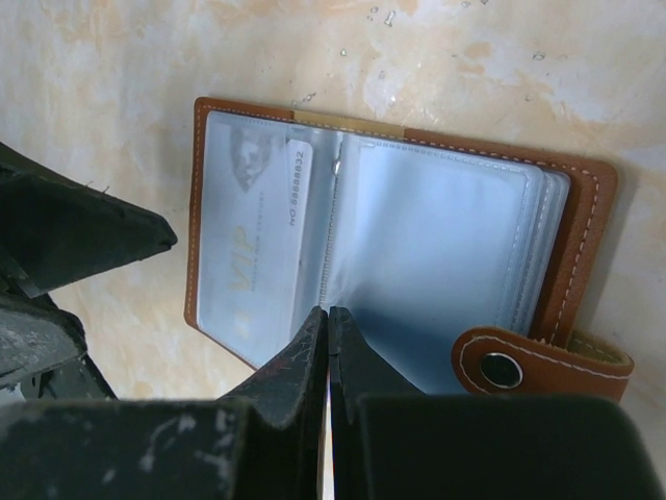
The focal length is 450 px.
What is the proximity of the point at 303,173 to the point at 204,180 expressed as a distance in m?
0.058

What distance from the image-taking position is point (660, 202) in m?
0.098

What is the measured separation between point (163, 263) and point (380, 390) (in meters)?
0.182

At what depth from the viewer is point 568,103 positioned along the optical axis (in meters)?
0.106

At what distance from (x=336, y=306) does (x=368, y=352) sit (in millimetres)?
45

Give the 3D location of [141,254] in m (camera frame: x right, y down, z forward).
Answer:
(-0.075, 0.002, 0.178)

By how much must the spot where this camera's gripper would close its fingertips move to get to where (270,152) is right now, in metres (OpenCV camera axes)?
(-0.022, -0.056, 0.010)

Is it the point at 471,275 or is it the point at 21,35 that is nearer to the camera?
the point at 471,275

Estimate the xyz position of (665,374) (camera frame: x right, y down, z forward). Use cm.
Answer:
(7.7, 2.9, 10.1)

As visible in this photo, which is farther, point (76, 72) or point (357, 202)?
point (76, 72)

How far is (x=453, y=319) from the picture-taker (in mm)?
121

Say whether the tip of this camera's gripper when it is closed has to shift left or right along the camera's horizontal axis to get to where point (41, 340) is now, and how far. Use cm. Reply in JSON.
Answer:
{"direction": "left", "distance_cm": 7.7}

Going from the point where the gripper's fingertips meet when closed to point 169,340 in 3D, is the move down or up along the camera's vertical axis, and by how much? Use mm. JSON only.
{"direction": "down", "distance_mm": 27}

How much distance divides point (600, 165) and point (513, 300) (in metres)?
0.038

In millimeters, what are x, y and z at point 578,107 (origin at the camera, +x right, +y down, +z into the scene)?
(58, -34, 105)

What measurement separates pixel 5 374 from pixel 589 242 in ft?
0.511

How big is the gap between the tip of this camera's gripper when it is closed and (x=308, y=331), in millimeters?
31

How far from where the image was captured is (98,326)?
0.298 meters

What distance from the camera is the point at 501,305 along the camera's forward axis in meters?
0.112

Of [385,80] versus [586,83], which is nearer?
[586,83]

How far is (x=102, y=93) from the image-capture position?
0.251 metres

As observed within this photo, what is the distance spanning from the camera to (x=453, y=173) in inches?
4.64

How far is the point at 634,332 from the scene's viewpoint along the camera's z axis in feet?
0.341

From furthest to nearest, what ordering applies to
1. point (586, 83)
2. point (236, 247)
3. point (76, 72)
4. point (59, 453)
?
point (76, 72) → point (236, 247) → point (586, 83) → point (59, 453)

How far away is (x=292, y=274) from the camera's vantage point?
0.522ft

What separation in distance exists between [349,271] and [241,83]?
90 millimetres

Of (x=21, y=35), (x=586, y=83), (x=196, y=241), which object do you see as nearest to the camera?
(x=586, y=83)
